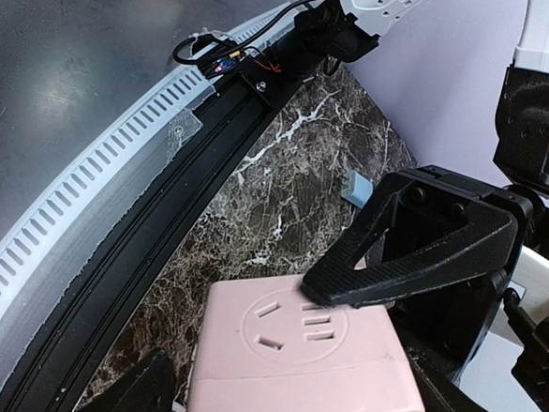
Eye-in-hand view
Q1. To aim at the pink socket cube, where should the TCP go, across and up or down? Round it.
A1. The offset is 0.00 m to the right and 0.02 m up.

